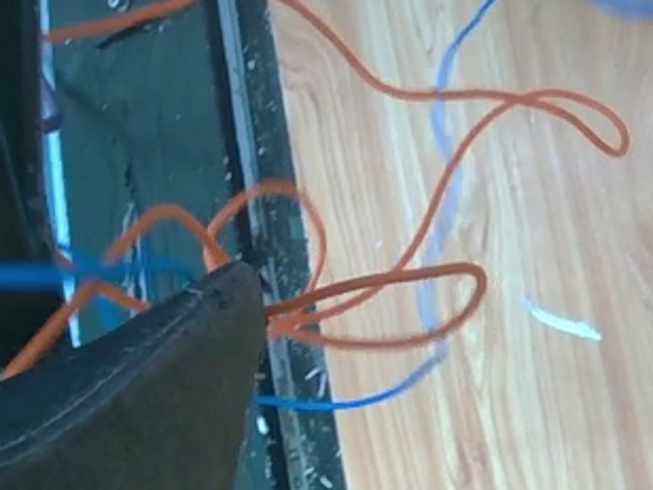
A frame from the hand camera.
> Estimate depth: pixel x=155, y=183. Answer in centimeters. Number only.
46
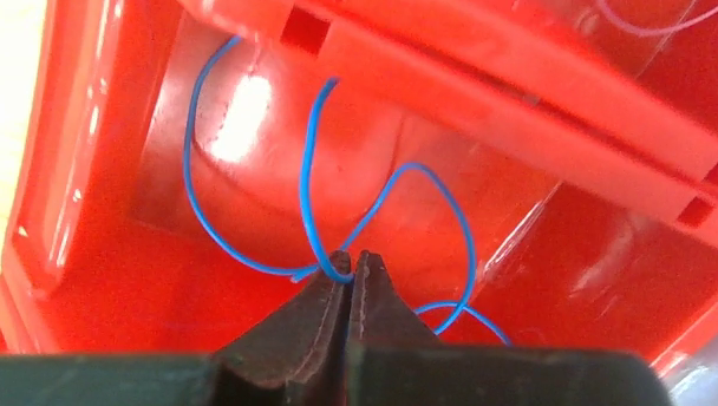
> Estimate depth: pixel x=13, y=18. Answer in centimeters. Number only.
15
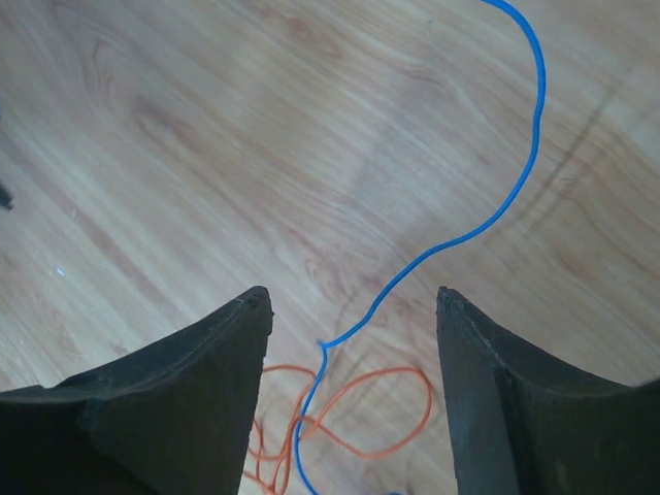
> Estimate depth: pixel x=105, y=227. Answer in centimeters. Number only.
28
